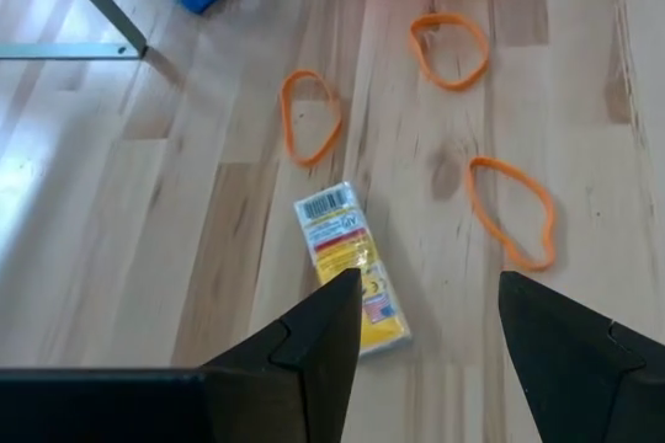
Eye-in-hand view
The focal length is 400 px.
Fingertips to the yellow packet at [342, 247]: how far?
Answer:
11.8 centimeters in a straight line.
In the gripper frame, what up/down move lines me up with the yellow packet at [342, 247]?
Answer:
Move 3.2 centimeters down.
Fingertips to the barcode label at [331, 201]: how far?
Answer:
13.5 centimeters in a straight line.
